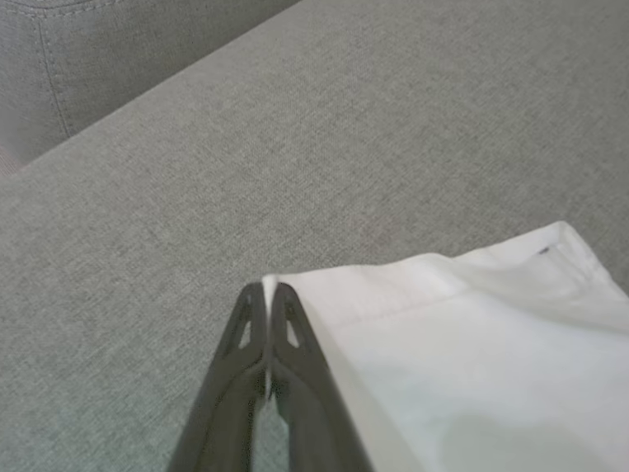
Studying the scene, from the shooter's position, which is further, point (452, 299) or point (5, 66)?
point (5, 66)

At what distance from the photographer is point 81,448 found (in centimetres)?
10.5

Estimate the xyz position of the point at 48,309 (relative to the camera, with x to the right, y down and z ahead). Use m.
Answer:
(-0.087, 0.024, 0.121)

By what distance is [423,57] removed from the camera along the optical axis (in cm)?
19.4

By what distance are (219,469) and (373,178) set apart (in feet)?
0.404

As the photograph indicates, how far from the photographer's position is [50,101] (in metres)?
0.250

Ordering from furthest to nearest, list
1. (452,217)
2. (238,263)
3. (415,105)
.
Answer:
(415,105)
(452,217)
(238,263)

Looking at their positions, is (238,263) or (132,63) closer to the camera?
(238,263)

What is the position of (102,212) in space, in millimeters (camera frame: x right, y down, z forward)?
(-77, -9, 140)

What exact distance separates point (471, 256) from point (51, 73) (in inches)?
10.37

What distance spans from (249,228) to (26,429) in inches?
3.72

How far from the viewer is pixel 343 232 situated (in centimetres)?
14.7

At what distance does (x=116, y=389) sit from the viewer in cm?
11.4

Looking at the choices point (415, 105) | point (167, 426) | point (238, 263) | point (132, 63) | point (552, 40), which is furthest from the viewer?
point (132, 63)

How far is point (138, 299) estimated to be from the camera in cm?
12.6

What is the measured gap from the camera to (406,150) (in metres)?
0.167

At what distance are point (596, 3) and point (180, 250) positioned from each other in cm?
25.2

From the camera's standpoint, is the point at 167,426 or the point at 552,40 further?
the point at 552,40

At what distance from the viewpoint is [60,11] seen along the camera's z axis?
229 mm

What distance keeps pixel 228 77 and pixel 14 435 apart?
157 millimetres

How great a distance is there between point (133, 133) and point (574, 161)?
0.594 ft

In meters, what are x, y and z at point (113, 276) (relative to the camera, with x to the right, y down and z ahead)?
(-0.068, 0.014, 0.129)

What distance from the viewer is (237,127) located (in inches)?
6.50
